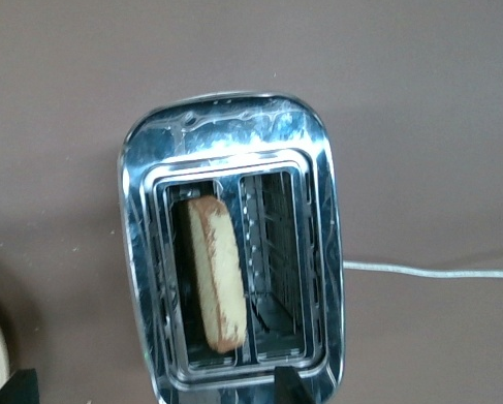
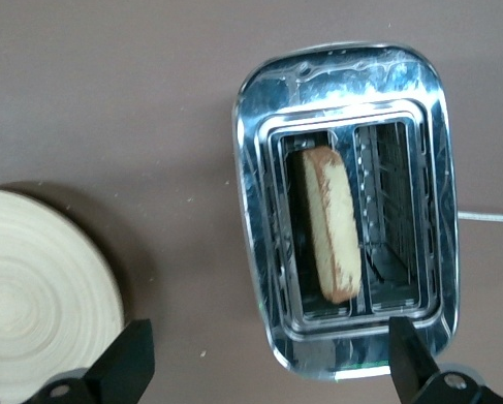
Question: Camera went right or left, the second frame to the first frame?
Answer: right

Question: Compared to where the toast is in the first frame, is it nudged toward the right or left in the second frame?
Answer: right

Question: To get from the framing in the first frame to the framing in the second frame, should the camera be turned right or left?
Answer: left

